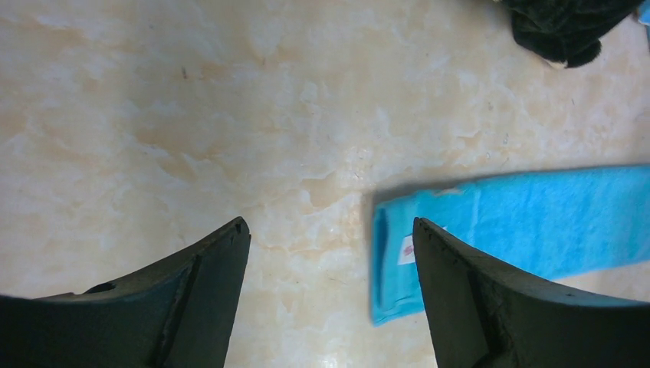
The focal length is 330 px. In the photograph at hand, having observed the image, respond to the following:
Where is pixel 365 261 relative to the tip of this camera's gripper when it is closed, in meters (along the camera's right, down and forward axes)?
(0.031, 0.051, 0.149)

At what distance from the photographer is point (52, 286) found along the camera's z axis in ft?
0.748

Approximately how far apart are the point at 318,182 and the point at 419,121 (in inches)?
4.09

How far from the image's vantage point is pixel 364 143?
0.278 meters

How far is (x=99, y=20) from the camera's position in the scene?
20.8cm

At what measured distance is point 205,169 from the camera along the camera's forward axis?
0.801 ft

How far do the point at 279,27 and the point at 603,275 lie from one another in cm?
46.8

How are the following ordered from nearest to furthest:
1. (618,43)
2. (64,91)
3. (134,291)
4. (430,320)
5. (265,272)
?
(134,291), (430,320), (64,91), (265,272), (618,43)

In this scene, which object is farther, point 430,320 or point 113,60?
point 113,60

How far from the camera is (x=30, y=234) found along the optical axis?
0.219 meters

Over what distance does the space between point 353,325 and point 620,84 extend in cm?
38.0

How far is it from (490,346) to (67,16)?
0.908ft

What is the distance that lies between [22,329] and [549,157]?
1.328 ft

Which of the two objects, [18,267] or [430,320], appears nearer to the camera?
[430,320]

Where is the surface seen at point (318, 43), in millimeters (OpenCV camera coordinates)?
(-9, -107, 251)

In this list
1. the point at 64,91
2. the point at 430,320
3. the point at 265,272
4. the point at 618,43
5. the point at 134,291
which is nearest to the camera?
the point at 134,291

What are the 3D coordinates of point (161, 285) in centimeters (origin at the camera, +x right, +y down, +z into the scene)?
(-3.9, 2.3, 7.5)

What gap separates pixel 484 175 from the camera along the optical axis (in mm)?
321

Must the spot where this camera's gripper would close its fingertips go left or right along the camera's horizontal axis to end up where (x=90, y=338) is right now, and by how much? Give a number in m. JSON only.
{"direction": "left", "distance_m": 0.039}

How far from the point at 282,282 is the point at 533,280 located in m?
0.224

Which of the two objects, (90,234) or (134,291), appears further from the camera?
(90,234)

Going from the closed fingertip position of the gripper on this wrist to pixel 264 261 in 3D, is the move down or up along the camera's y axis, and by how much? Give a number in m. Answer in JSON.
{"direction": "down", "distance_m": 0.044}

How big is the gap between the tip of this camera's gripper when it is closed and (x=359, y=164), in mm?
137

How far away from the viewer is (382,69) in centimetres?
27.0

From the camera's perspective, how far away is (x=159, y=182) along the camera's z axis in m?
0.236

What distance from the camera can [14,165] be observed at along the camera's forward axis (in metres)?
0.210

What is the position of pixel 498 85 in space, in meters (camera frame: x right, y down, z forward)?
(0.157, -0.092, 0.307)
